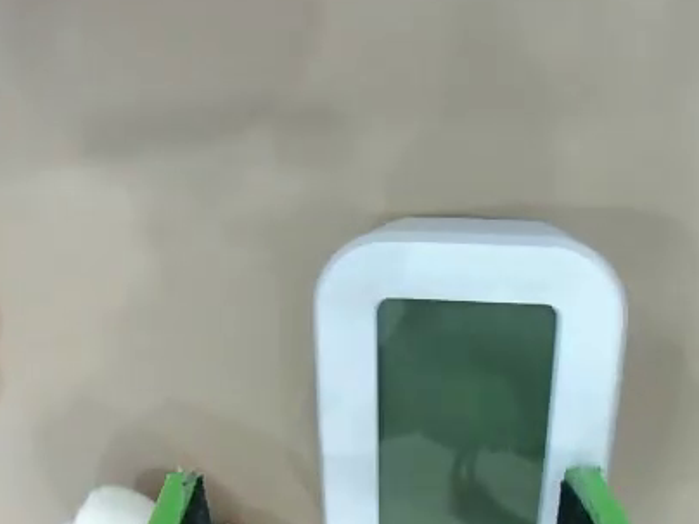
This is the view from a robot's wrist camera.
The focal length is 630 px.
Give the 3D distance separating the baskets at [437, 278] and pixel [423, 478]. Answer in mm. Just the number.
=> Not in view
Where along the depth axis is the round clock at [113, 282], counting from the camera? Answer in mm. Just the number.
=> No round clock in this image
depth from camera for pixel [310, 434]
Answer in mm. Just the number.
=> 200
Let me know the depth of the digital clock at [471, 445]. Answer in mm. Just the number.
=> 140
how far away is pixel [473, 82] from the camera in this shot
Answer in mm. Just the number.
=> 171
